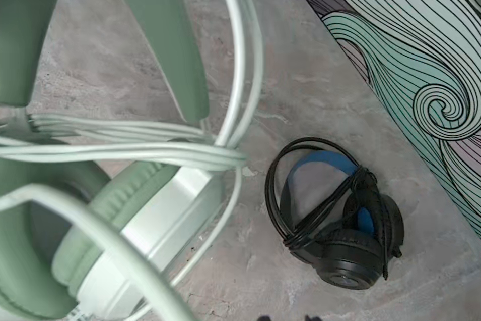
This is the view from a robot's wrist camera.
[request] How much distance separates the camera from the mint-green headset?
[reply] approximately 16.8cm
[request] I'd like the distance from the camera to the black headphones.
[reply] approximately 45.0cm
[request] Would you mind estimating how wide the black headphones is?
[reply] approximately 21.8cm
